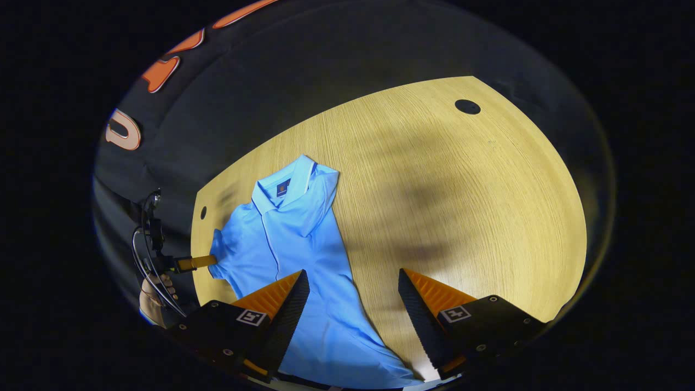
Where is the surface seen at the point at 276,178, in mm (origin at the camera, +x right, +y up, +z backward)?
(-157, 42, -363)

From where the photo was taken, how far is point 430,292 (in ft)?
0.299

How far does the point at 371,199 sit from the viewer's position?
26.3 cm

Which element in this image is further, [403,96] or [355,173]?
[403,96]

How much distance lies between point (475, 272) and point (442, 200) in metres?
0.126

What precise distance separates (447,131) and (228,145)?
21.87 inches

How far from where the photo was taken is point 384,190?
260mm

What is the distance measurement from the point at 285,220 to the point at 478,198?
315mm

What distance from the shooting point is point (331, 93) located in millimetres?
348

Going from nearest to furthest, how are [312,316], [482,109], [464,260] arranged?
[464,260], [312,316], [482,109]

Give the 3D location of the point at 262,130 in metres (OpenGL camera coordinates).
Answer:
(-0.235, 0.205, -0.409)

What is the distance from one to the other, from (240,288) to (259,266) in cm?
10.3

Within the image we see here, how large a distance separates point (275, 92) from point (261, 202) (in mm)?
278

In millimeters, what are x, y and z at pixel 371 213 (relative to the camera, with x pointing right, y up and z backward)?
(35, -31, -254)

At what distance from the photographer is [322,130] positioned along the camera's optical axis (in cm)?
37.9

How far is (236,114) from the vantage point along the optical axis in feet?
1.026

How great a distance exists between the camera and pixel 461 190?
21.3cm

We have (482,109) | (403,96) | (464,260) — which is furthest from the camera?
(403,96)

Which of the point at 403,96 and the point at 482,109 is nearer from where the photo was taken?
the point at 482,109

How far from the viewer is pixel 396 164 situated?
0.886ft

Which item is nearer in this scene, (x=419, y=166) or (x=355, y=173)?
(x=419, y=166)

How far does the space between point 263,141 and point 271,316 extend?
515mm

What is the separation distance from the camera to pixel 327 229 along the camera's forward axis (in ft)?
0.865
